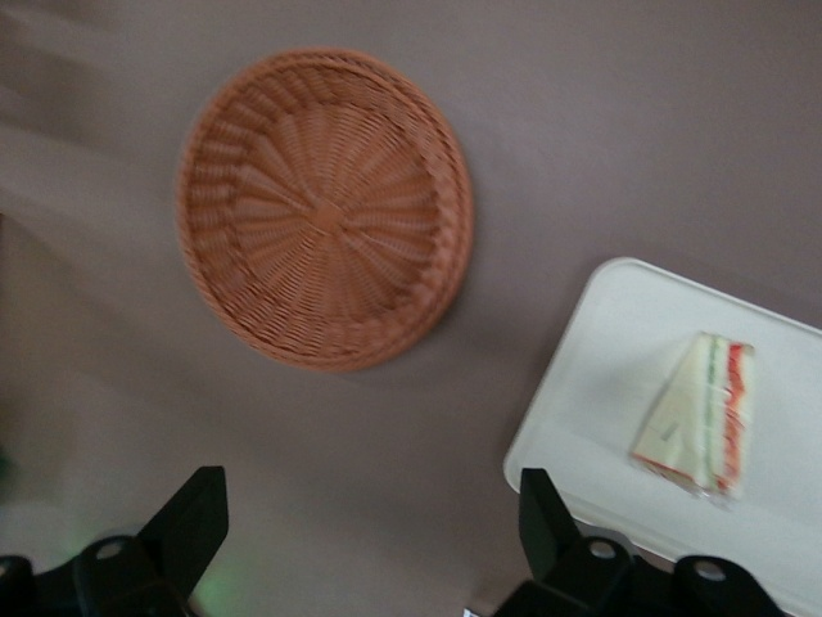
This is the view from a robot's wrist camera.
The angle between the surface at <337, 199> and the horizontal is 1°.
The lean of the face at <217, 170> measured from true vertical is 36°.
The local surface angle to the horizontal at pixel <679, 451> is 74°.
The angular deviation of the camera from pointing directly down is 16°.
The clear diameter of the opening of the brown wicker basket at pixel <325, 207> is 27.5cm.
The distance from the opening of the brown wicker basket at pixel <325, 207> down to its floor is 5.1cm.
